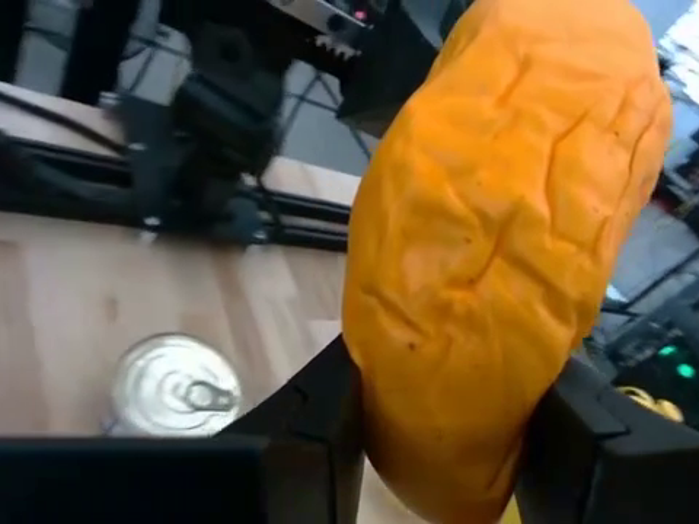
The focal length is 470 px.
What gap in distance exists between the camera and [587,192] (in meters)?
0.07

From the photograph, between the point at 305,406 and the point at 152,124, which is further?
the point at 152,124

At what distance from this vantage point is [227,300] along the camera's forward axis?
45.2 cm

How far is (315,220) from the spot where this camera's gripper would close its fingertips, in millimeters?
508

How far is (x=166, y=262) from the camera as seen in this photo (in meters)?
0.45

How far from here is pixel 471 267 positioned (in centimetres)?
7.3

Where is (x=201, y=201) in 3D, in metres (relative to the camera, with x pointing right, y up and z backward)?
(-0.139, 0.057, -0.462)

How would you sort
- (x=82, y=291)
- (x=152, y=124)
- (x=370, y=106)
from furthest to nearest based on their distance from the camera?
1. (x=152, y=124)
2. (x=82, y=291)
3. (x=370, y=106)

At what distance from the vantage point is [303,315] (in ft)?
1.62

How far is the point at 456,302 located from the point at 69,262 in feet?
1.31

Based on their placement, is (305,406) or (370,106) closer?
(305,406)

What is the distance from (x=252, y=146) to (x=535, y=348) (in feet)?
1.23

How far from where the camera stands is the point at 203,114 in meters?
0.40

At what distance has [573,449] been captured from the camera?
63 millimetres

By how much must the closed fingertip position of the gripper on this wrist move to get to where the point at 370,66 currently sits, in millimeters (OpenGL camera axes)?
(-10, 96, -79)

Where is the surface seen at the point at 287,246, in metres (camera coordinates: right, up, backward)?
(-0.070, 0.018, -0.557)

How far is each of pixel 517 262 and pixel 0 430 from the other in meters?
0.33

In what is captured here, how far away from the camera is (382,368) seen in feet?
0.26

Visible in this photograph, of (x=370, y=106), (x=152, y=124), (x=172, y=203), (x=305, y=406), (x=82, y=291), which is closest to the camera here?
(x=305, y=406)

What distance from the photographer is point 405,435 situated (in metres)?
0.08

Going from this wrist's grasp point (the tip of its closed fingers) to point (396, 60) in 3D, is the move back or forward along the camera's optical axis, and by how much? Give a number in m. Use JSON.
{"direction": "forward", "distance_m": 0.069}

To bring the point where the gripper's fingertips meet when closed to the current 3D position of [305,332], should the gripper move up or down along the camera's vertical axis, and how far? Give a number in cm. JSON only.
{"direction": "down", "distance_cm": 5.1}

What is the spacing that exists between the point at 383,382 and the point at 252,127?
0.36 meters

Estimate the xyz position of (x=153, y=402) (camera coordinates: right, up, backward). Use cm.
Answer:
(-12.1, -8.8, -30.3)

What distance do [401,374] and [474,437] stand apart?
0.02 meters

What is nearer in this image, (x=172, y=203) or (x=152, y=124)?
(x=172, y=203)

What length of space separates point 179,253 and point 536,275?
43.3 cm
